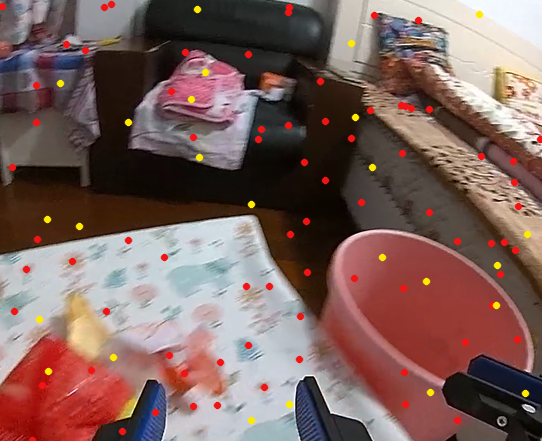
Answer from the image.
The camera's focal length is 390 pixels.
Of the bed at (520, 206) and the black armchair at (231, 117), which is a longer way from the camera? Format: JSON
{"answer": "black armchair"}
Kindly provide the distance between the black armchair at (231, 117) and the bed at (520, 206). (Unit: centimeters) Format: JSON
{"answer_cm": 88}
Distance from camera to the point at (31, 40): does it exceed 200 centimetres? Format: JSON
{"answer": false}
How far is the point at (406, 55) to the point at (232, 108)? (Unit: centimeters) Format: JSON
{"answer_cm": 93}
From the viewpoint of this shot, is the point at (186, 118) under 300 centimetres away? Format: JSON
{"answer": true}
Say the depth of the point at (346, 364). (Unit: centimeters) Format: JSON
{"answer_cm": 29}
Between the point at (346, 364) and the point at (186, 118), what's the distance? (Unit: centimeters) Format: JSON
{"answer_cm": 108}
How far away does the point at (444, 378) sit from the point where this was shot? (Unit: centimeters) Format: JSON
{"answer_cm": 43}
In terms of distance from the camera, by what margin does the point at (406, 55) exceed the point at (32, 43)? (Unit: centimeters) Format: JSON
{"answer_cm": 32}
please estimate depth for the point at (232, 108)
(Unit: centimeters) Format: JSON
{"answer_cm": 125}
